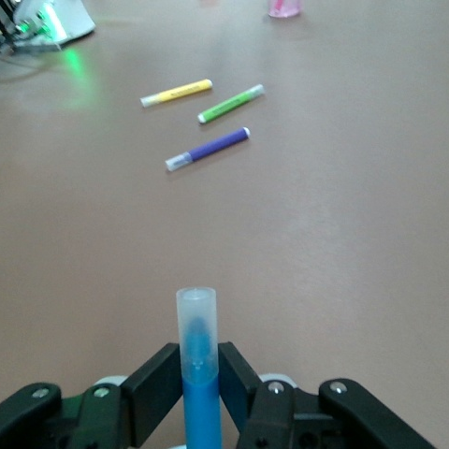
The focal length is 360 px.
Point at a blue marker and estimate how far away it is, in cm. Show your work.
Location: (241, 135)
Opposite edges: (167, 166), (249, 131)
Apparent span = sqrt((249 - 167)^2 + (166 - 131)^2) = 89 px
Real span: about 13.1 cm
Distance = focal length * real span / apparent span = 360 * 13.1 / 89 = 53.0 cm
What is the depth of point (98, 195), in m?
0.494
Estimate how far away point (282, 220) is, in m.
0.414
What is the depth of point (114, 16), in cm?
109.9
